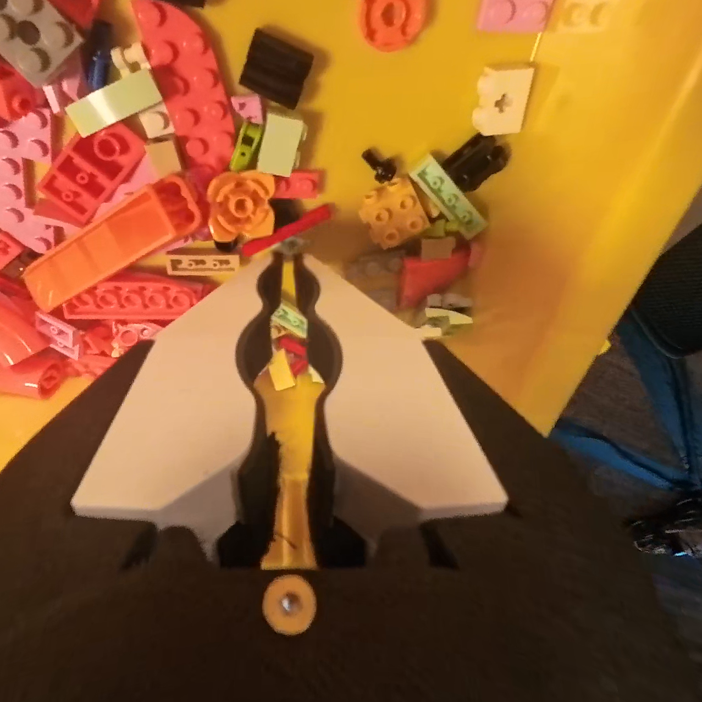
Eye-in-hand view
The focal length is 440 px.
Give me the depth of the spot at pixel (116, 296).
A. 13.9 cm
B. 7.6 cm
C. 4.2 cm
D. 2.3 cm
A.
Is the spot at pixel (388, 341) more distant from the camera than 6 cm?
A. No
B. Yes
B.
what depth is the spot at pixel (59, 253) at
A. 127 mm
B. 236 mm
A.
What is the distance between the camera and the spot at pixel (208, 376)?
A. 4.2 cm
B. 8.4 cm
B.
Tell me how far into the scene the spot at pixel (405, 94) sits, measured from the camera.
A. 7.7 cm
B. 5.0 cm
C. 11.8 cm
C.
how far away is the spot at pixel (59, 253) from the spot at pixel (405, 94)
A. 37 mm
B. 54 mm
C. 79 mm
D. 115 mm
D.
